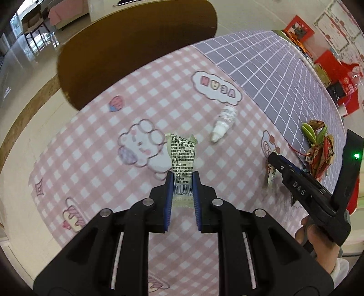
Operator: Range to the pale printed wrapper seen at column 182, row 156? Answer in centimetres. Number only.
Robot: 11.7
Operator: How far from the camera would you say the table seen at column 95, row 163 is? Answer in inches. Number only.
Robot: 6.1
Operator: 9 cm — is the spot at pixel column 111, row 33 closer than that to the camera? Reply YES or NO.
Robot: NO
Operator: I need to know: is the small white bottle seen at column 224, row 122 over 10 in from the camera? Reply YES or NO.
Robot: NO
